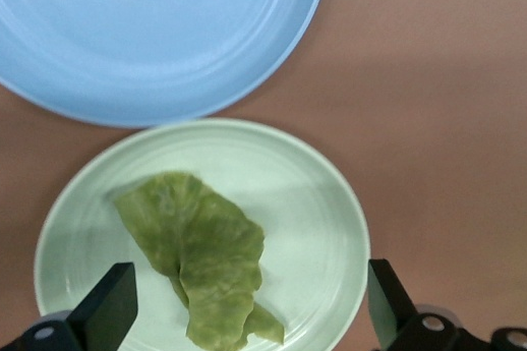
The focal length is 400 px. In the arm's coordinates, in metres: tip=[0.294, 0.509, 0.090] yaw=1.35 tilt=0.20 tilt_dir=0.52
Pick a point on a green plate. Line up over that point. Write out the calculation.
Green plate: at (288, 187)
Spot straight below the gripper: (242, 181)
Offset right in the picture ≈ 0.029 m
Offset up in the picture ≈ -0.005 m
Picture right, in the arm's axes = (cos(yaw), sin(yaw)) = (cos(1.35), sin(1.35)) = (0.219, 0.976)
Picture up, in the arm's axes = (-sin(yaw), cos(yaw)) = (-0.976, 0.219)
Move = offset right · picture right + offset up · picture up = 0.029 · (0.219, 0.976) + (-0.005) · (-0.976, 0.219) = (0.011, 0.027) m
Goal = tip + move = (0.294, 0.509) + (0.011, 0.027) = (0.305, 0.536) m
Distance to move = √(0.011² + 0.027²) = 0.029 m
Lined up before moving (within 0.02 m)? 0.029 ≥ 0.02, so no
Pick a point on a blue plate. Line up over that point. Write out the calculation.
Blue plate: at (125, 1)
Spot straight below the gripper: (242, 181)
Offset right in the picture ≈ -0.060 m
Offset up in the picture ≈ 0.109 m
Picture right, in the arm's axes = (cos(yaw), sin(yaw)) = (cos(1.35), sin(1.35)) = (0.219, 0.976)
Picture up, in the arm's axes = (-sin(yaw), cos(yaw)) = (-0.976, 0.219)
Move = offset right · picture right + offset up · picture up = -0.060 · (0.219, 0.976) + 0.109 · (-0.976, 0.219) = (-0.120, -0.035) m
Goal = tip + move = (0.294, 0.509) + (-0.120, -0.035) = (0.174, 0.474) m
Distance to move = √((-0.120)² + (-0.035)²) = 0.125 m
Lined up before moving (within 0.02 m)? 0.125 ≥ 0.02, so no
